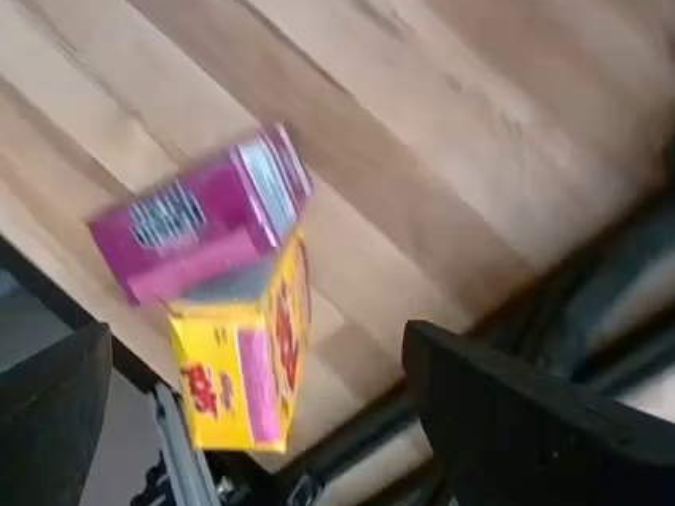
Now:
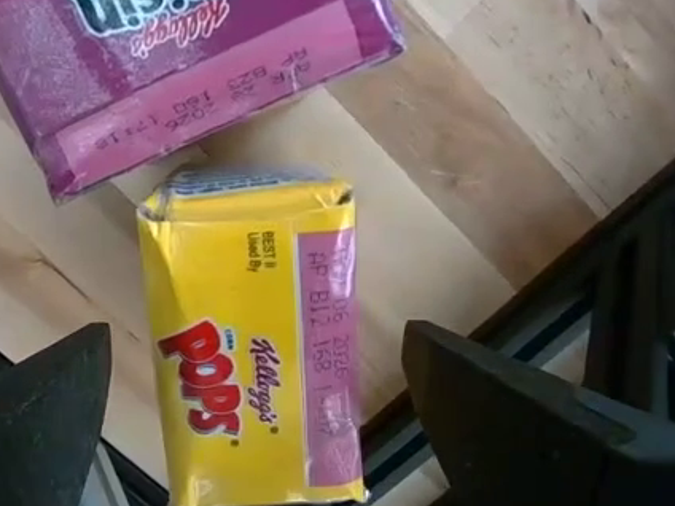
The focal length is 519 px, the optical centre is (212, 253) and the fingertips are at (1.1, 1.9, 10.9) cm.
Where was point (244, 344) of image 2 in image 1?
[216, 375]
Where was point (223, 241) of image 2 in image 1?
[204, 328]
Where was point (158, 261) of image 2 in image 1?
[176, 336]
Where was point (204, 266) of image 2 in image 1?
[196, 339]
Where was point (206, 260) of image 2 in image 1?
[197, 336]
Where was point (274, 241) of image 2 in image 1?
[226, 330]
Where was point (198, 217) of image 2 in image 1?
[192, 318]
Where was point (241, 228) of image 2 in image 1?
[211, 323]
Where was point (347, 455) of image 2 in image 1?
[270, 429]
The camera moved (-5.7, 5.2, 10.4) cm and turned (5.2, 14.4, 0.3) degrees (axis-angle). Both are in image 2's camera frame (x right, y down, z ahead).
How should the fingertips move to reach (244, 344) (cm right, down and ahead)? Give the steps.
Match in image 1: (216, 375)
Lens distortion: small
Without the rotation = (216, 375) rotated by (-5.2, -14.4, -0.3) degrees = (82, 431)
Disparity in x = 82 − 244 = -162 px
Pixels from centre = 82 − 212 = -130 px
Depth = (focal length × move right − pixels from centre × move ahead) / disparity = (519 × (-5.7) − (-130) × 10.4) / (-162) = (-2958.3 − (-1352)) / (-162) = -1606.3 / (-162) = 9.9 cm
Right of the camera = (x − centre x) × depth / focal length = (244 − 212) × 9.9 / 519 = 0.6 cm
Down from the camera = (y − centre y) × depth / focal length = (344 − 253) × 9.9 / 519 = 1.7 cm
From the fingertips = (right, down, depth) − fingertips = (0.6, 1.7, 9.9) − (1.1, 1.9, 10.9) = (-0.5, -0.2, -1.0) cm
If I closed now, would that point be between the fingertips? yes
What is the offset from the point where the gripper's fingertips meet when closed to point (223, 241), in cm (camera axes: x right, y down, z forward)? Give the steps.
Match in image 1: (204, 328)
Lens distortion: small
Without the rotation = (204, 328) rotated by (-5.2, -14.4, -0.3) degrees = (69, 381)
Disparity in x = 69 − 223 = -154 px
Pixels from centre = 69 − 212 = -143 px
Depth = (focal length × move right − pixels from centre × move ahead) / disparity = (519 × (-5.7) − (-143) × 10.4) / (-154) = (-2958.3 − (-1487.2)) / (-154) = -1471.1 / (-154) = 9.6 cm
Right of the camera = (x − centre x) × depth / focal length = (223 − 212) × 9.6 / 519 = 0.2 cm
Down from the camera = (y − centre y) × depth / focal length = (241 − 253) × 9.6 / 519 = -0.2 cm
From the fingertips = (right, down, depth) − fingertips = (0.2, -0.2, 9.6) − (1.1, 1.9, 10.9) = (-0.9, -2.1, -1.3) cm
If I closed now, would that point be between the fingertips? no
